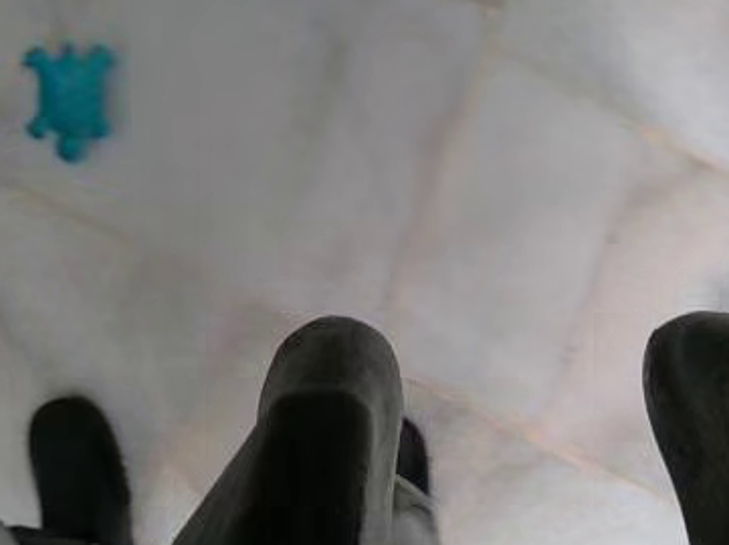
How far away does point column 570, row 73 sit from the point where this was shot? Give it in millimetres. 634 millimetres
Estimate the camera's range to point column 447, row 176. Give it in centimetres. 63.7 centimetres
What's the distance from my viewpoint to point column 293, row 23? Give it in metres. 0.655 metres
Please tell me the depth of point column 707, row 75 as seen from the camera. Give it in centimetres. 62.6 centimetres
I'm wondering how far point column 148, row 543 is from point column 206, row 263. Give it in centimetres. 22.8 centimetres
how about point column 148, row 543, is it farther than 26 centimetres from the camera yes
